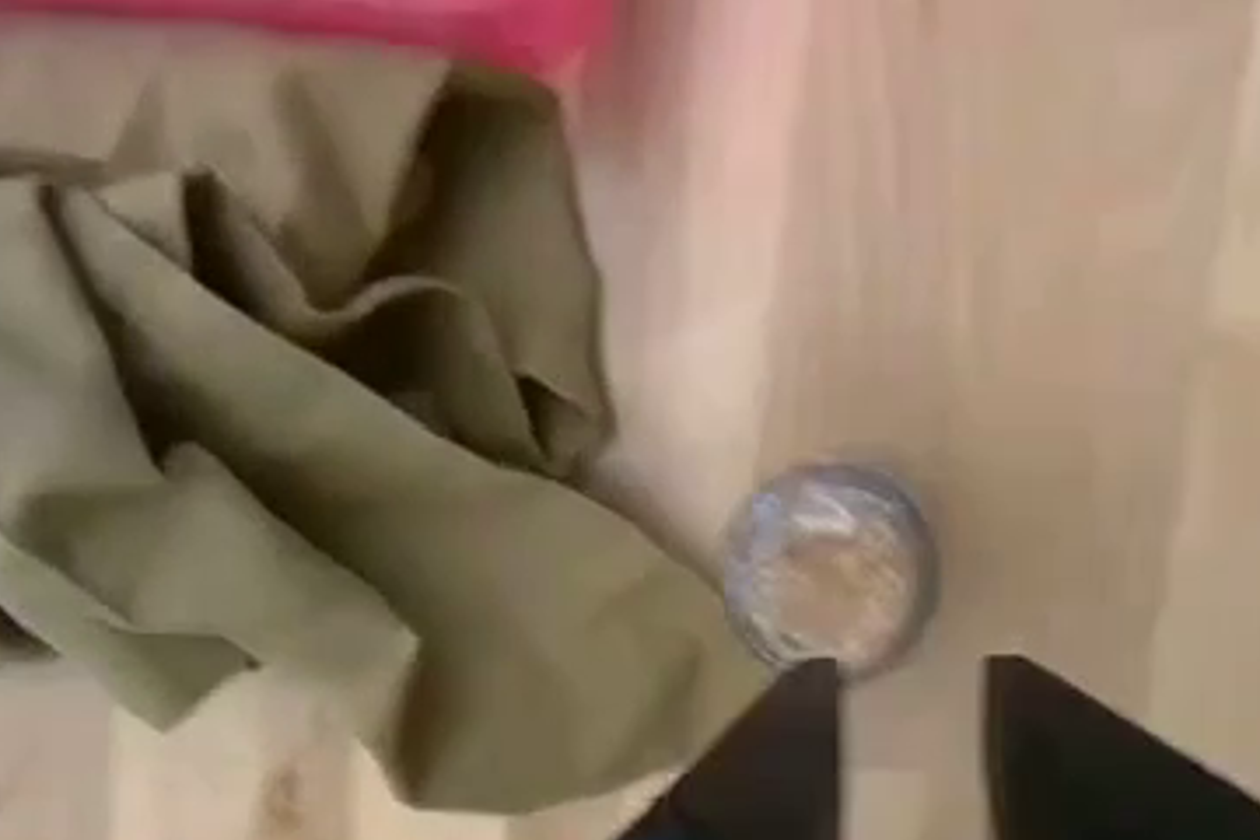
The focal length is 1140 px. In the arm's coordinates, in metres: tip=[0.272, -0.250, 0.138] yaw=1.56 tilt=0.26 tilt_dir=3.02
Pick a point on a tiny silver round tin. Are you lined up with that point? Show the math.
Tiny silver round tin: pixel (827, 561)
Spot straight below the gripper: (836, 587)
Gap right in the picture: about -0.001 m
Gap up in the picture: about 0.004 m
Picture right, in the arm's axes = (cos(yaw), sin(yaw)) = (cos(1.56), sin(1.56)) = (0.011, 1.000)
Picture up, in the arm's axes = (-sin(yaw), cos(yaw)) = (-1.000, 0.011)
Move = gap right * picture right + gap up * picture up = -0.001 * (0.011, 1.000) + 0.004 * (-1.000, 0.011) = (-0.004, -0.001) m
Target = tip + move = (0.272, -0.250) + (-0.004, -0.001) = (0.268, -0.251) m
Distance to move = sqrt((-0.004)^2 + (-0.001)^2) = 0.004 m
Lined up (within 0.02 m)? 0.004 < 0.02, so yes
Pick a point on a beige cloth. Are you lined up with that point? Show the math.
Beige cloth: pixel (152, 404)
Spot straight below the gripper: (836, 587)
Gap right in the picture: about -0.110 m
Gap up in the picture: about 0.031 m
Picture right, in the arm's axes = (cos(yaw), sin(yaw)) = (cos(1.56), sin(1.56)) = (0.011, 1.000)
Picture up, in the arm's axes = (-sin(yaw), cos(yaw)) = (-1.000, 0.011)
Move = gap right * picture right + gap up * picture up = -0.110 * (0.011, 1.000) + 0.031 * (-1.000, 0.011) = (-0.032, -0.110) m
Target = tip + move = (0.272, -0.250) + (-0.032, -0.110) = (0.240, -0.360) m
Distance to move = sqrt((-0.032)^2 + (-0.110)^2) = 0.115 m
Lined up (within 0.02 m)? 0.115 >= 0.02, so no
